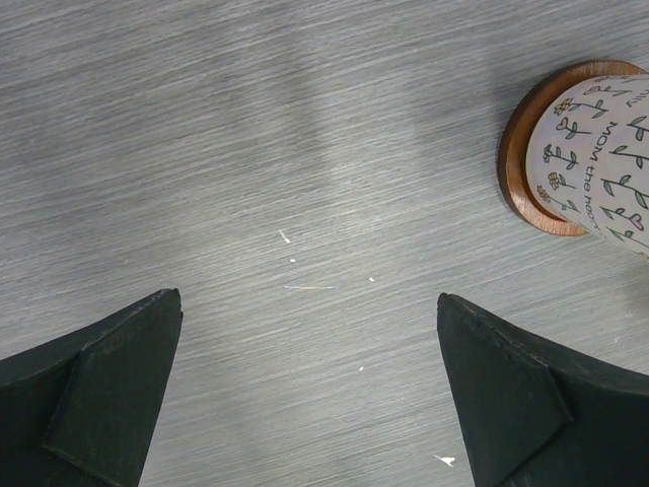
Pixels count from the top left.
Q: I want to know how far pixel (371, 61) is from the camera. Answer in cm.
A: 25.2 cm.
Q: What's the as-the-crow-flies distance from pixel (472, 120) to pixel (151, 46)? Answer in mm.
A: About 191 mm.
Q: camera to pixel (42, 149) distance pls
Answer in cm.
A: Close to 24.5 cm.
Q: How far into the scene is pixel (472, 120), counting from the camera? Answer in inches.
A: The camera is 10.7 in from pixel (472, 120).
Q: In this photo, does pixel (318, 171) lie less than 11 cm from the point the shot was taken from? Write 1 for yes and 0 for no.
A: 0
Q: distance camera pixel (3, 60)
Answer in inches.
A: 8.9 in or so.
